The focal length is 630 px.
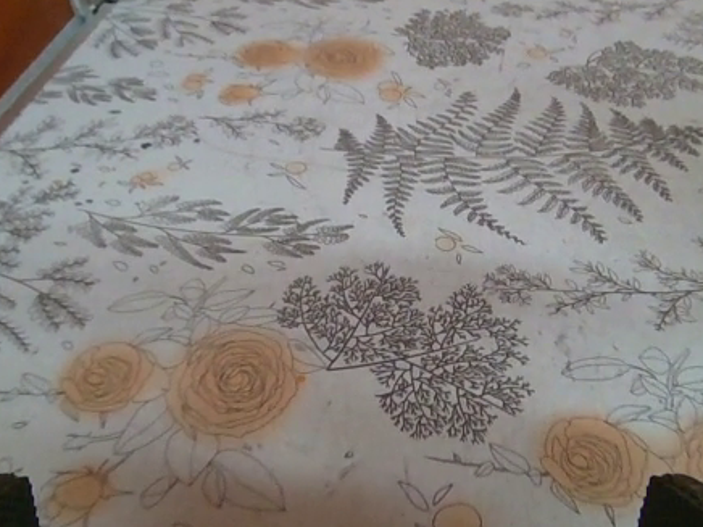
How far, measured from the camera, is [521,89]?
30.2cm

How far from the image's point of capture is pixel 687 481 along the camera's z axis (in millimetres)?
87

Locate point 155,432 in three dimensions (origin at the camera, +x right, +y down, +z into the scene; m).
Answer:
(-0.058, 0.050, 0.181)

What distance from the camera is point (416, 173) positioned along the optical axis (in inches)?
10.26

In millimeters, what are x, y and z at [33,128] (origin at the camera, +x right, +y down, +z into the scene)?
(-151, -64, 294)

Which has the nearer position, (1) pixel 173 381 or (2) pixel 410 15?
(1) pixel 173 381

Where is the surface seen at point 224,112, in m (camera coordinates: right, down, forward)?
(-0.060, -0.071, 0.297)

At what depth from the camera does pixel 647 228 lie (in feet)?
0.77

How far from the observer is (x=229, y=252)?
232 mm

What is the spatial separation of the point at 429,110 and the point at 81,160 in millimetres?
158

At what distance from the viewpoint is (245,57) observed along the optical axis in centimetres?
33.2

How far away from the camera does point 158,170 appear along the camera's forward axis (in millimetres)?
268

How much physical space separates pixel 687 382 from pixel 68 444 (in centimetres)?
18.5

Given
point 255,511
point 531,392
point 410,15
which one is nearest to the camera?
point 255,511

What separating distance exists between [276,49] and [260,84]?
0.04 meters

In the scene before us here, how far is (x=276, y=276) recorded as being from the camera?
223 mm

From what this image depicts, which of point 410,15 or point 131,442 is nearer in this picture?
point 131,442

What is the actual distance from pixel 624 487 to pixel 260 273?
0.435 ft

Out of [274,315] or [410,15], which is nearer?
[274,315]

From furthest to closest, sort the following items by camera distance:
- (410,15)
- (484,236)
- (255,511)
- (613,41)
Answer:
(410,15) → (613,41) → (484,236) → (255,511)

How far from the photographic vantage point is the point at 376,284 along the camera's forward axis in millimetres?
219

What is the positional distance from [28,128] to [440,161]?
19.4 centimetres

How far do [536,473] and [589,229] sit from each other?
0.10 metres
